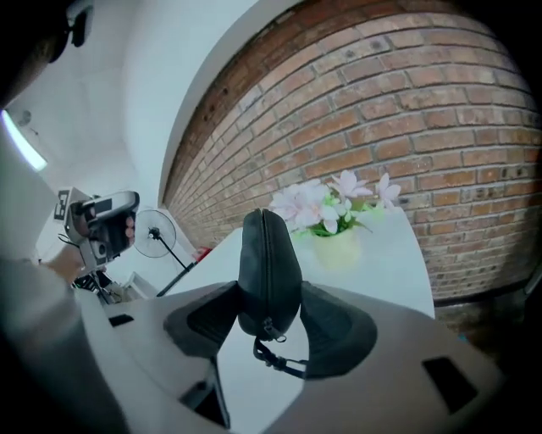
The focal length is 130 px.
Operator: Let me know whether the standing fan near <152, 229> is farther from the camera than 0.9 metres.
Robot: Yes
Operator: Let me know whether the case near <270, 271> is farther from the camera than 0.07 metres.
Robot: Yes
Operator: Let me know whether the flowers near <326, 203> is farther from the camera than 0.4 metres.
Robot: No
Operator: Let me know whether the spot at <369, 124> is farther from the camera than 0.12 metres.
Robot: Yes
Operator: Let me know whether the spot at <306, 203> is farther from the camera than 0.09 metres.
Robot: Yes
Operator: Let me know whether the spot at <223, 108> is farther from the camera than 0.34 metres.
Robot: Yes
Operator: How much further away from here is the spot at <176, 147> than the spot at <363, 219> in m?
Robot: Approximately 0.373 metres
